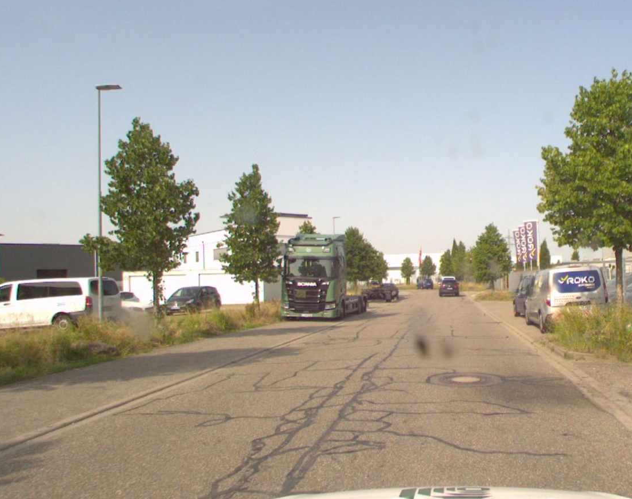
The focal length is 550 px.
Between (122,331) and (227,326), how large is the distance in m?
5.34

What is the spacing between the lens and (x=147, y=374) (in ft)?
34.6

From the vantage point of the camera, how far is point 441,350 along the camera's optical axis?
11623 millimetres

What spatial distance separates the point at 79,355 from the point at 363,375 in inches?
265

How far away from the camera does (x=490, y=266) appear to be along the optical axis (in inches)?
1617

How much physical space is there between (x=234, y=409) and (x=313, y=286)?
16.9m

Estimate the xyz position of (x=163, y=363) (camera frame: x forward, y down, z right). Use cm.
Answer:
(1191, 228, -289)

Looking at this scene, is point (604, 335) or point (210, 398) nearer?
point (210, 398)

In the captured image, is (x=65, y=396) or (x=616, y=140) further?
(x=616, y=140)

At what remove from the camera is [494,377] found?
26.7 ft

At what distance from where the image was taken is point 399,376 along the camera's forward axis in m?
8.58

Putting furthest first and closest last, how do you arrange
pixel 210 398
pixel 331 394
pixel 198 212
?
1. pixel 198 212
2. pixel 210 398
3. pixel 331 394

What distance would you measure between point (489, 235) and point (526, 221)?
10.2 ft

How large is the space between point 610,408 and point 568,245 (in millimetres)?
5690

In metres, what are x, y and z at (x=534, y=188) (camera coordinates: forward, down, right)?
(11.30, -1.31, 4.71)

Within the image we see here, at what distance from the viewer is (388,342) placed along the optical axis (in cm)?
1383

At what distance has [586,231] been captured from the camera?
960 cm

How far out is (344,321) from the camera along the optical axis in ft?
80.2

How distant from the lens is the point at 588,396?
644 centimetres

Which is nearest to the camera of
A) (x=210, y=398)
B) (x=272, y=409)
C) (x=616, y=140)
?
(x=272, y=409)

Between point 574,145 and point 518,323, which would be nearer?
point 574,145

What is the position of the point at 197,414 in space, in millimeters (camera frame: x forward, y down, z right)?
(7093, 1977, -1353)

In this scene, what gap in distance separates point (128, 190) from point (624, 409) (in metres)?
13.5
